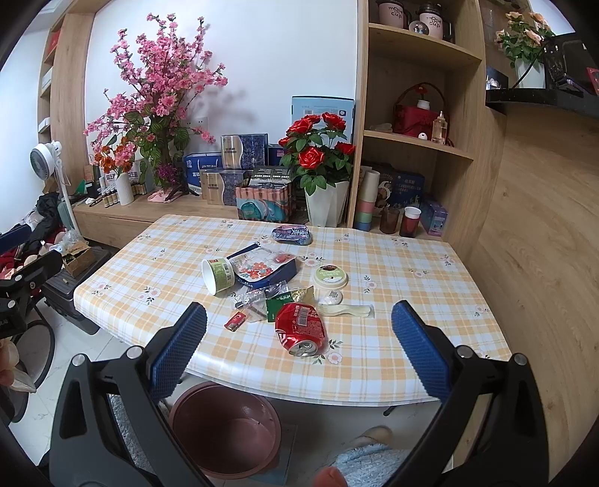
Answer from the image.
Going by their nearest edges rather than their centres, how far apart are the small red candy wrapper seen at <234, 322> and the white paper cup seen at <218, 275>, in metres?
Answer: ~0.07 m
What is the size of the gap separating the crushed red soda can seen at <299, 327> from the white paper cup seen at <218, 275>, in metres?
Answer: ~0.15 m
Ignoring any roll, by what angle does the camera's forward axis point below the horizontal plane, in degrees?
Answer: ~32 degrees
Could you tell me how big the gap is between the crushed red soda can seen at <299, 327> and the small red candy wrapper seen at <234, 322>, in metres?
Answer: ~0.08 m
